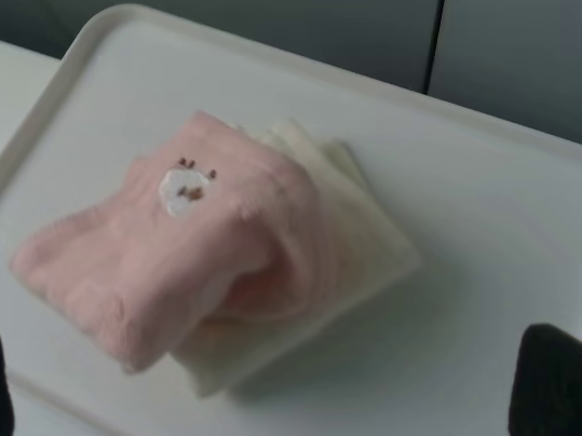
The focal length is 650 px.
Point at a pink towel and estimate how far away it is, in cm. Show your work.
Location: (213, 230)
Edge pixels: (91, 336), (306, 175)
Apparent size = √((306 − 91)² + (336 − 175)²) = 269 px
Actual size ≈ 12.5 cm
Depth = focal length × actual size / apparent size = 650 × 12.5 / 269 = 30.2 cm
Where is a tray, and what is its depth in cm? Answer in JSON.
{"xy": [482, 188], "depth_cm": 38.4}
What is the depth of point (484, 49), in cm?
46.3
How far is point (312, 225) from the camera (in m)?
0.308
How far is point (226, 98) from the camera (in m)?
0.438
